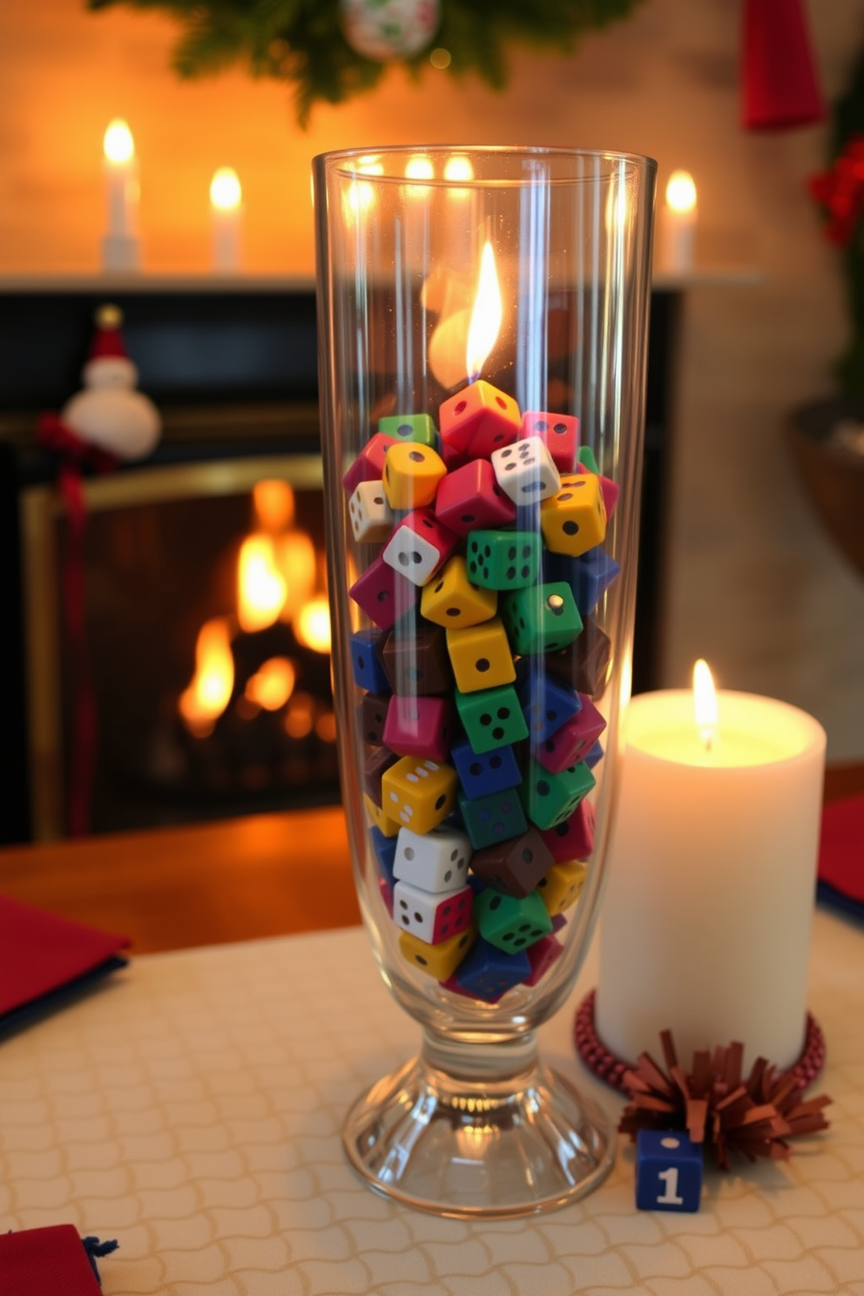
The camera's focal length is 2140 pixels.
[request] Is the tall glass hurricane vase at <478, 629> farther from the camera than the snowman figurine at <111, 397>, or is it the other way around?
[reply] the snowman figurine
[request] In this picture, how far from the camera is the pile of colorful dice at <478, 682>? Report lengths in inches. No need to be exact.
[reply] roughly 19 in
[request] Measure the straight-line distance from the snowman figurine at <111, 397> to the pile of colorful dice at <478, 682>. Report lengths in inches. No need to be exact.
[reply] roughly 34 in
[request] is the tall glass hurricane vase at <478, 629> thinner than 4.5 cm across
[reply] no
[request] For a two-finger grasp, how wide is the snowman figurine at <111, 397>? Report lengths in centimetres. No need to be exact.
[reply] roughly 5 cm
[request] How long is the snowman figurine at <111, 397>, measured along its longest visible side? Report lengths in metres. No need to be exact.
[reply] roughly 0.09 m
